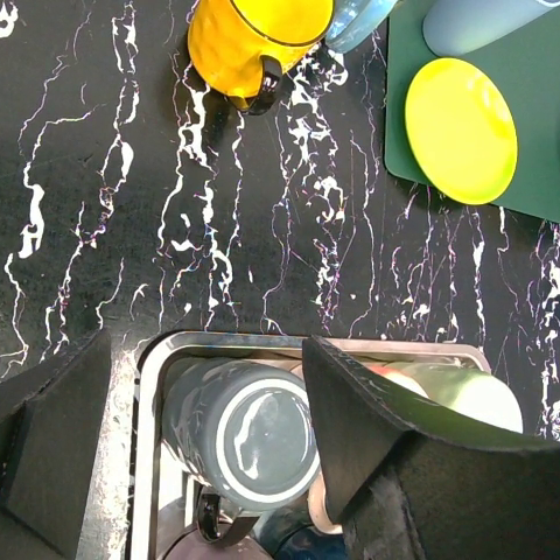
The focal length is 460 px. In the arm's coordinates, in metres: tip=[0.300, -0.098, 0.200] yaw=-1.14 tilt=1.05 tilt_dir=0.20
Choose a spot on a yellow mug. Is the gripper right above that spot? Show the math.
Yellow mug: at (256, 40)
Where the gripper would land: (112, 344)
Offset right in the picture ≈ 0.073 m
Offset up in the picture ≈ 0.201 m
Picture right, in the arm's axes = (cos(yaw), sin(yaw)) = (cos(-1.14), sin(-1.14)) = (0.418, -0.909)
Picture up, in the arm's axes = (-sin(yaw), cos(yaw)) = (0.909, 0.418)
Move = offset right × picture right + offset up × picture up = 0.073 × (0.418, -0.909) + 0.201 × (0.909, 0.418) = (0.213, 0.018) m
New position = tip + move = (0.300, -0.098) + (0.213, 0.018) = (0.513, -0.080) m
Length of the move = √(0.213² + 0.018²) = 0.214 m
Lined up (within 0.02 m)? 0.214 ≥ 0.02, so no
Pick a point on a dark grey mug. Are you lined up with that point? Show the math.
Dark grey mug: at (249, 432)
Where the gripper would land: (112, 344)
Offset right in the picture ≈ 0.066 m
Offset up in the picture ≈ -0.050 m
Picture right, in the arm's axes = (cos(yaw), sin(yaw)) = (cos(-1.14), sin(-1.14)) = (0.418, -0.909)
Picture up, in the arm's axes = (-sin(yaw), cos(yaw)) = (0.909, 0.418)
Move = offset right × picture right + offset up × picture up = 0.066 × (0.418, -0.909) + (-0.050) × (0.909, 0.418) = (-0.018, -0.081) m
New position = tip + move = (0.300, -0.098) + (-0.018, -0.081) = (0.282, -0.179) m
Length of the move = √((-0.018)² + (-0.081)²) = 0.083 m
Lined up (within 0.02 m)? 0.083 ≥ 0.02, so no
